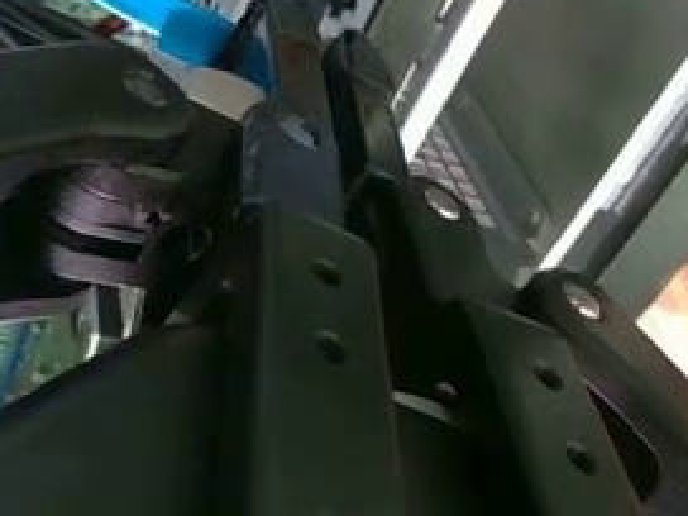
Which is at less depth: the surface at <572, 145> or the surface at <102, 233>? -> The surface at <102, 233>
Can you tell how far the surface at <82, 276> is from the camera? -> ~107 millimetres
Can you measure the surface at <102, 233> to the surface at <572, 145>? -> ~168 millimetres
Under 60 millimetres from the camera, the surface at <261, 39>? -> No
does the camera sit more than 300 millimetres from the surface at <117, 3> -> No
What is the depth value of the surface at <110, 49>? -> ~110 millimetres
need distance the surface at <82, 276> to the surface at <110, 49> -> ~26 millimetres
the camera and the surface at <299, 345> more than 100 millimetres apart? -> No
